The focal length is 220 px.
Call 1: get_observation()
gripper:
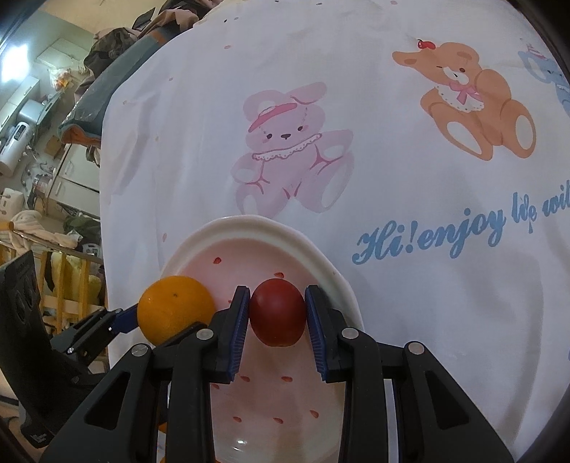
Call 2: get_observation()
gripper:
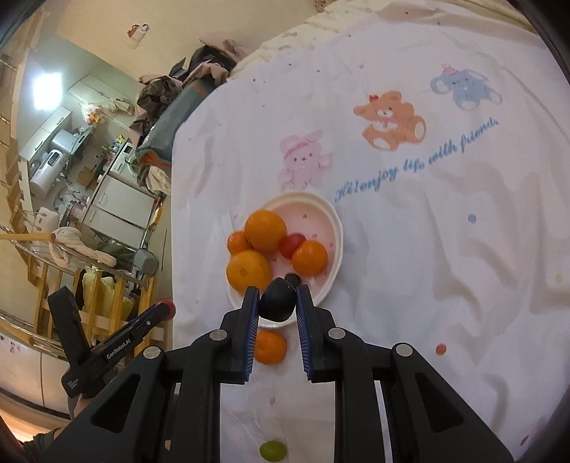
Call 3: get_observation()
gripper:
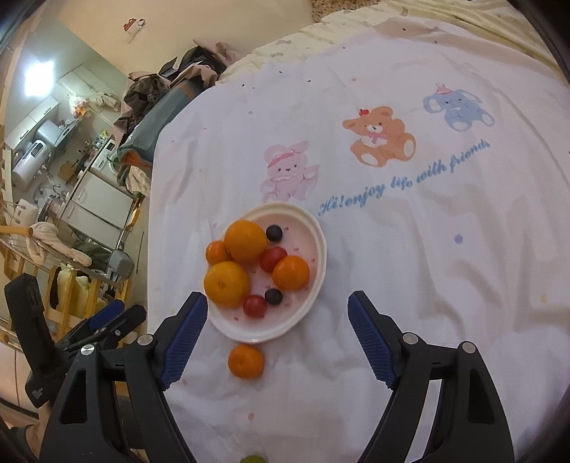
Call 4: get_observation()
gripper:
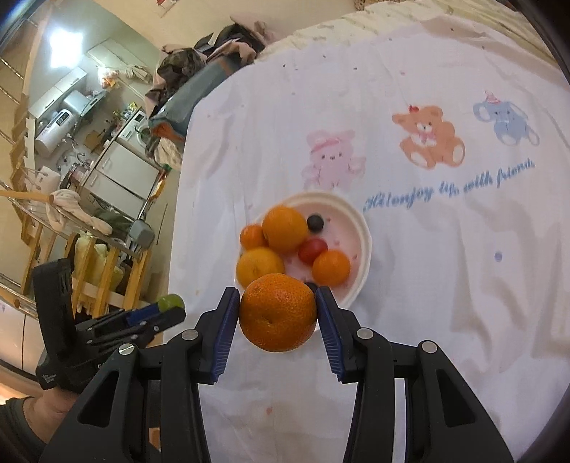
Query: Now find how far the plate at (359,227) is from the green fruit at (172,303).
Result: About 22.7 cm apart.
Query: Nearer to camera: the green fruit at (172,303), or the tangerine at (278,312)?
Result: The tangerine, I think.
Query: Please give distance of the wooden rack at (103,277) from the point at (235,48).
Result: Best guess: 167.2 cm.
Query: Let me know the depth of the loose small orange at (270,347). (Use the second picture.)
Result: The depth is 23.9 cm.
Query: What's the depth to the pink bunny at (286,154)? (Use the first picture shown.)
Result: That's 17.3 cm.
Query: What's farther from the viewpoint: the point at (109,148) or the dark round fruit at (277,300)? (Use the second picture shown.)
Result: The point at (109,148), by depth.
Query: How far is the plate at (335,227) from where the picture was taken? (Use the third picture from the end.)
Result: That's 26.7 cm.
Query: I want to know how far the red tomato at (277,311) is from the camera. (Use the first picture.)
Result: Around 10.0 cm.
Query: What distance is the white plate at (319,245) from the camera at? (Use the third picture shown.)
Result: Looks like 26.1 cm.
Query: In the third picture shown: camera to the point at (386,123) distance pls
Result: Roughly 30.3 cm from the viewpoint.
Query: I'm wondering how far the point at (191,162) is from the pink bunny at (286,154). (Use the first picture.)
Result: It comes to 12.4 cm.
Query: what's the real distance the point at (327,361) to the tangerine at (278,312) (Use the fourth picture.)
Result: Roughly 15.4 cm.
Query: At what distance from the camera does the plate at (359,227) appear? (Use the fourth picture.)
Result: 25.4 cm.
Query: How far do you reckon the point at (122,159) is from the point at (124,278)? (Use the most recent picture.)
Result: About 142.2 cm.
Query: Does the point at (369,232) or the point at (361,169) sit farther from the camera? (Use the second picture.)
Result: The point at (361,169) is further away.
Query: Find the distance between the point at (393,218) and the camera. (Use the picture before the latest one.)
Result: Depth: 24.0 cm.
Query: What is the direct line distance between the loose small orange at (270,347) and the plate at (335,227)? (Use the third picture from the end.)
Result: ~16.5 cm
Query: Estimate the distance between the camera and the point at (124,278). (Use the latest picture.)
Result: It's about 155.6 cm away.
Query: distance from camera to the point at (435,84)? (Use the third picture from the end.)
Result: The camera is 24.6 cm from the point at (435,84).
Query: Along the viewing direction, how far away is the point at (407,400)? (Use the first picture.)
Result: Somewhere near 4.7 cm.
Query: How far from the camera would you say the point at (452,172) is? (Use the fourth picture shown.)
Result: About 22.1 cm.
